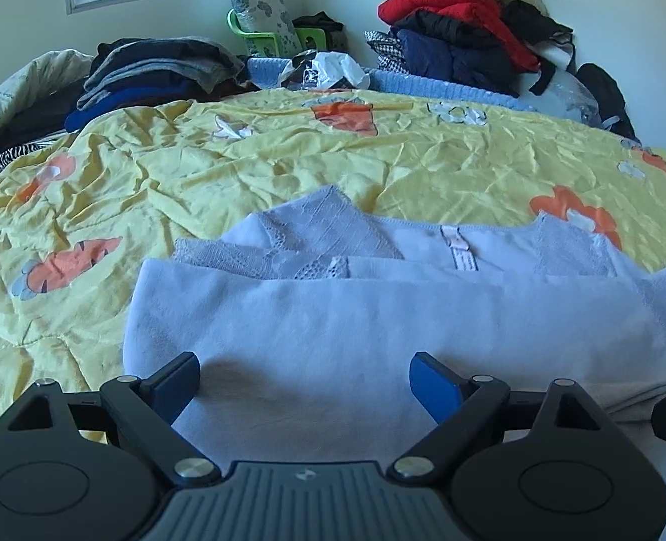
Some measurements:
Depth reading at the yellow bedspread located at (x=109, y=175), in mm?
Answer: about 327mm
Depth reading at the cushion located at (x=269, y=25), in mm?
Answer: about 1659mm
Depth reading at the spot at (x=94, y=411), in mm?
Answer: about 74mm
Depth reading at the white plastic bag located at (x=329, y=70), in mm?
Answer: about 659mm
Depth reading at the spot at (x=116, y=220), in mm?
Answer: about 266mm
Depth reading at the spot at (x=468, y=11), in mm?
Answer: about 1077mm
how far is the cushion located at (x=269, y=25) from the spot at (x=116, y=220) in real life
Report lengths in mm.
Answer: about 1878mm
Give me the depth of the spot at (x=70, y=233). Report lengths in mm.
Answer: about 254mm
